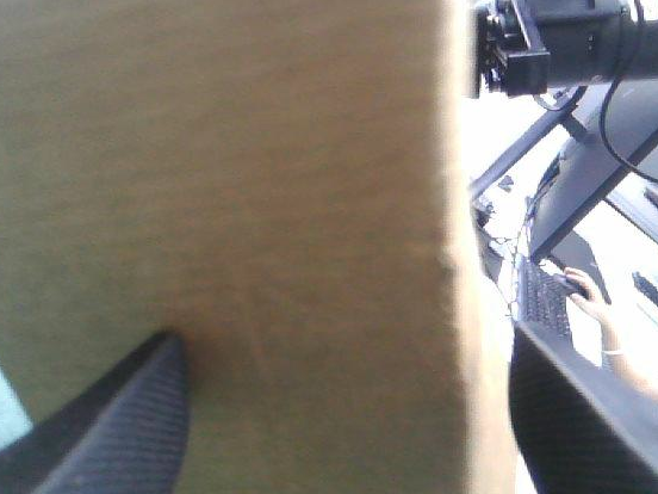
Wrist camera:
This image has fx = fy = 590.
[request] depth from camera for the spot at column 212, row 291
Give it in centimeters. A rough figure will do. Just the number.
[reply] 11
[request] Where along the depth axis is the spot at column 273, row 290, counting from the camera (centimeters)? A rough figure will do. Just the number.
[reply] 11
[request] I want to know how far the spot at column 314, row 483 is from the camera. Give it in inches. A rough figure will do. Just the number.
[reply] 5
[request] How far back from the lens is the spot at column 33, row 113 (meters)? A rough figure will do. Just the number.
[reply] 0.10
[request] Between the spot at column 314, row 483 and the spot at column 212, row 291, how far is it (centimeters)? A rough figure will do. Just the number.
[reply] 5
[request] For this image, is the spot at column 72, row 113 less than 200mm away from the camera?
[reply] Yes
